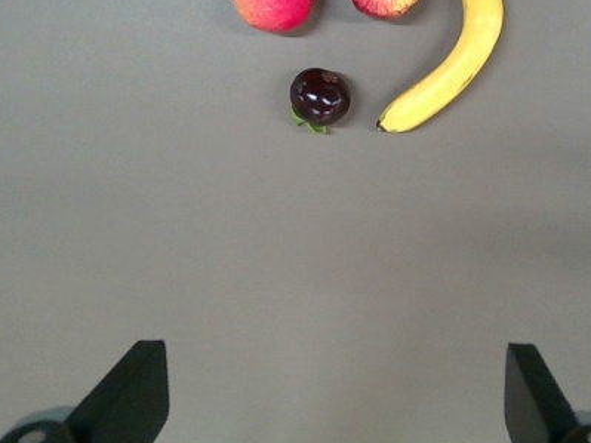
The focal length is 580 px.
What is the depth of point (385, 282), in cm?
64.8
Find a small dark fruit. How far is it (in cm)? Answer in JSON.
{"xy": [319, 94], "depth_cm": 56.2}
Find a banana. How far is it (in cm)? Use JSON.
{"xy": [431, 94], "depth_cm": 56.9}
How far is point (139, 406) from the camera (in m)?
0.14
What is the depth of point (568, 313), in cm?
63.8
